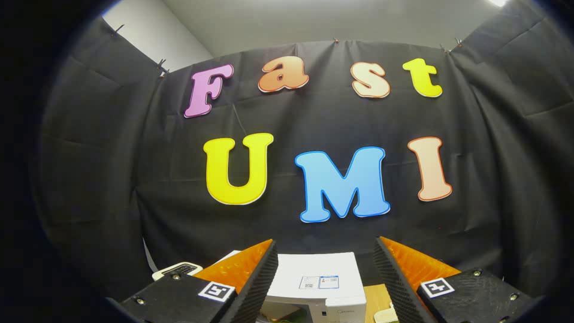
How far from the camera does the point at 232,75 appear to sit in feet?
2.787

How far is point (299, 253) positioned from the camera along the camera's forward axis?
26.12 inches

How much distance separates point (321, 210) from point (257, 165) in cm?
30.9

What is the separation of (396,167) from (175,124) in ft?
3.472

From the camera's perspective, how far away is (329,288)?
31.9cm

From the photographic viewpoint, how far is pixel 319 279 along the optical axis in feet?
1.205

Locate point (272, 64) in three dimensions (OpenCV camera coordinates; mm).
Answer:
(-92, -527, 814)

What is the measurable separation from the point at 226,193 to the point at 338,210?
0.439m

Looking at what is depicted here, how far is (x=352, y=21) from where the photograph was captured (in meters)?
1.447

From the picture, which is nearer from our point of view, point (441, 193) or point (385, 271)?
point (385, 271)

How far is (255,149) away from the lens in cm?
74.0

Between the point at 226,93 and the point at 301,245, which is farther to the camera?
the point at 226,93

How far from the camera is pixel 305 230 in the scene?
678 mm

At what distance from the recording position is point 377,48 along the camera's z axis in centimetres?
78.3

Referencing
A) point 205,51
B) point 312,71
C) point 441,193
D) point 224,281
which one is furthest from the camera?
point 205,51

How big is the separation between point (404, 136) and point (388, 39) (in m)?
1.887

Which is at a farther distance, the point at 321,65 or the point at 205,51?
the point at 205,51

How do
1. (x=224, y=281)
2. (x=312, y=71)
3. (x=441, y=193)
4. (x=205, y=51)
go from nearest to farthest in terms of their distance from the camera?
(x=224, y=281) → (x=441, y=193) → (x=312, y=71) → (x=205, y=51)

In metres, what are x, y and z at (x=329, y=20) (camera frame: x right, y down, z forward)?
(0.355, -1.734, 1.490)

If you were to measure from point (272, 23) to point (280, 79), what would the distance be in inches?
60.10

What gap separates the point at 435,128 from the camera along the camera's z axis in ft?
2.104

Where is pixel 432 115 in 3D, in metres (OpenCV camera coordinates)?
(0.649, -0.245, 0.657)

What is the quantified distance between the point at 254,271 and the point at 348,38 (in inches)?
94.59
